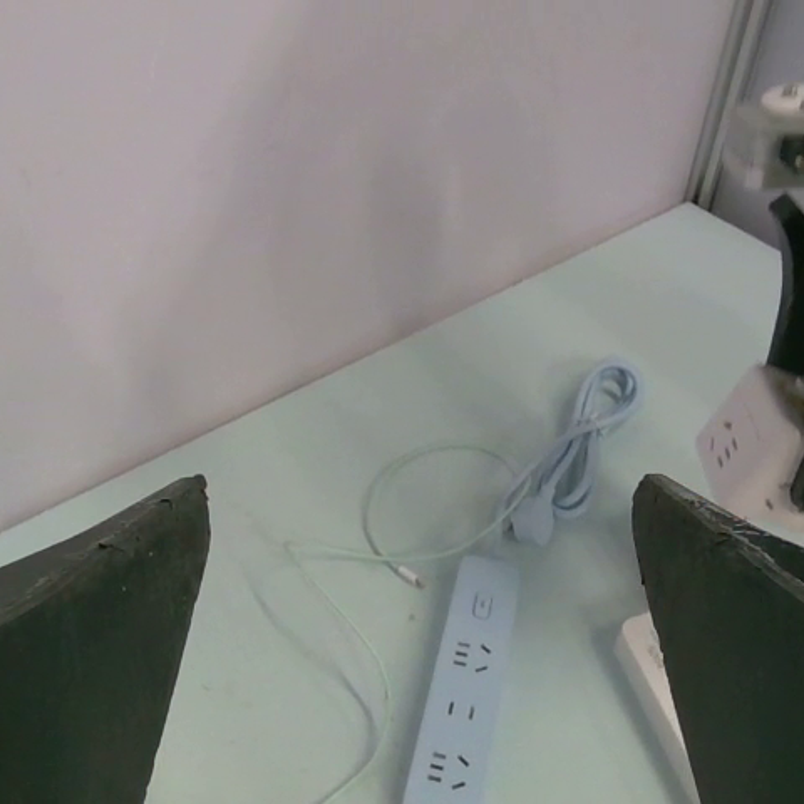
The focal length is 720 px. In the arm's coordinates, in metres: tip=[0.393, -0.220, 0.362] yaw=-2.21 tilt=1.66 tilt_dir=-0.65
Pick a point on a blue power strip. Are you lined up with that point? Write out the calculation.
Blue power strip: pixel (449, 757)
Where the gripper would land, going straight down: below the picture
Gap right in the picture ≈ 0.004 m
Gap up in the picture ≈ 0.059 m
Picture right, in the arm's axes = (cos(yaw), sin(yaw)) = (cos(-2.21), sin(-2.21)) = (-0.597, -0.803)
Picture up, in the arm's axes = (-sin(yaw), cos(yaw)) = (0.803, -0.597)
Move = gap right × picture right + gap up × picture up = 0.004 × (-0.597, -0.803) + 0.059 × (0.803, -0.597) = (0.045, -0.038) m
Goal = tip + move = (0.393, -0.220) + (0.045, -0.038) = (0.438, -0.258) m
Length of the move = √(0.045² + (-0.038)²) = 0.059 m
Lined up (within 0.02 m)? 0.059 ≥ 0.02, so no
